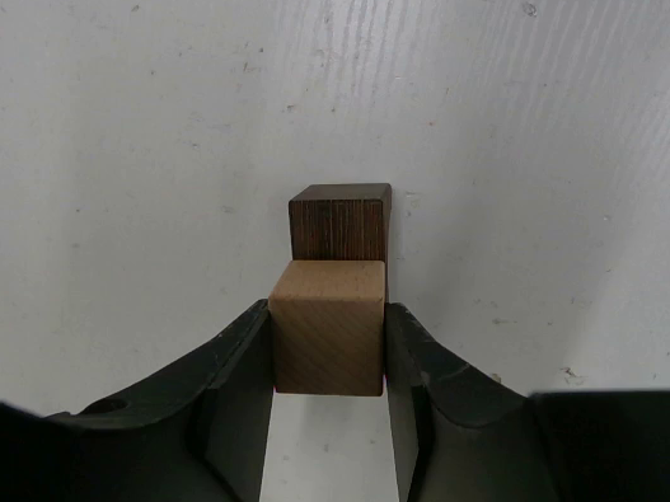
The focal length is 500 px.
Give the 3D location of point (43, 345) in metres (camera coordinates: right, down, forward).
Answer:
(-0.131, 0.042, 0.224)

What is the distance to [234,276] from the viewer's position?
0.20 meters

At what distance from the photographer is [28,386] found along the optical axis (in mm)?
234

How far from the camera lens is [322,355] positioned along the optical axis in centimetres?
13.0

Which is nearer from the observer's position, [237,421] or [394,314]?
[237,421]

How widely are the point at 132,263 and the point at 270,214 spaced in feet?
0.21

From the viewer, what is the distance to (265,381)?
0.12 metres

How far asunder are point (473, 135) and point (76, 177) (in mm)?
150

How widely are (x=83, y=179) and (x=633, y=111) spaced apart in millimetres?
197

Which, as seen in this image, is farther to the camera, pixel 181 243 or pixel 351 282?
pixel 181 243

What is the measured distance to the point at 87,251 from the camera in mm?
205

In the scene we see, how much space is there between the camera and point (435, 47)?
0.16m

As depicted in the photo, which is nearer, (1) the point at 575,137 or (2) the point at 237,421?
(2) the point at 237,421

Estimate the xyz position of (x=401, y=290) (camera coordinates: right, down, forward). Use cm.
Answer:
(2.5, 1.5, 18.4)

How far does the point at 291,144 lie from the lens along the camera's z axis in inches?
6.92

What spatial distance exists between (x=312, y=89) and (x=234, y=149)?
0.04 meters

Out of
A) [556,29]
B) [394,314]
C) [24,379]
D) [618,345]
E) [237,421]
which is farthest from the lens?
[24,379]

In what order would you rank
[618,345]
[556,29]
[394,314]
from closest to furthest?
[394,314] < [556,29] < [618,345]

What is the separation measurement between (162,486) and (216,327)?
147mm

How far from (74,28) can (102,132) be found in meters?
0.04

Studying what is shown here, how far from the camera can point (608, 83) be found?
0.15 meters

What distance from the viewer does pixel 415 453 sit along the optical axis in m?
0.08

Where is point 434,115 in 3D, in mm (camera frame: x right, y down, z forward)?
(33, -45, 164)
